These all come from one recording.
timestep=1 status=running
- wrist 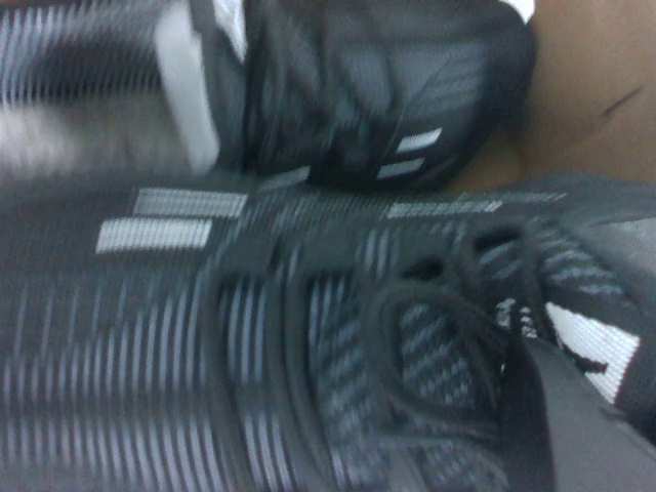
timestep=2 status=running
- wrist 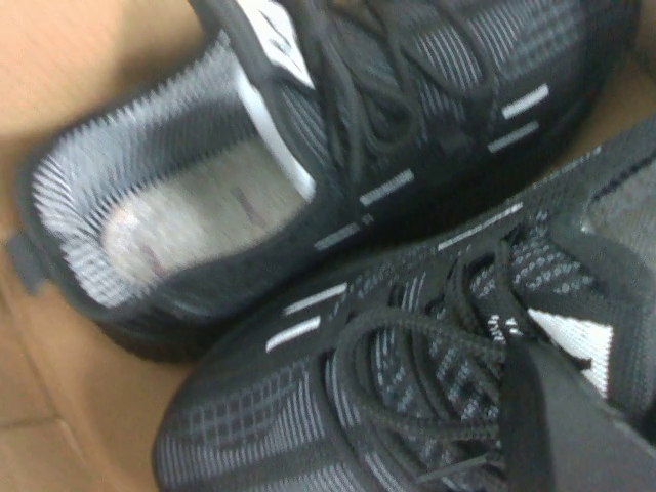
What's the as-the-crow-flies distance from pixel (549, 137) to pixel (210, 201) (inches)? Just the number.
6.1
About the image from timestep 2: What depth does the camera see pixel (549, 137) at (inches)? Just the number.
10.8
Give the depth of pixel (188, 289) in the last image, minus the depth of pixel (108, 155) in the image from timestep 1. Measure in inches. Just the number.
-2.4
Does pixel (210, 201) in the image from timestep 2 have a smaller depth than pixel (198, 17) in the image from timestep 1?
No
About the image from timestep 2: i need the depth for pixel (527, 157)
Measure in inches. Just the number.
10.7
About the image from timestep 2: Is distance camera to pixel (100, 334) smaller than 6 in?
No
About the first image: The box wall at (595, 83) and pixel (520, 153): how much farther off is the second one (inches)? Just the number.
1.9
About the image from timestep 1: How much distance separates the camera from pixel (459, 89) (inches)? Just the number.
11.3
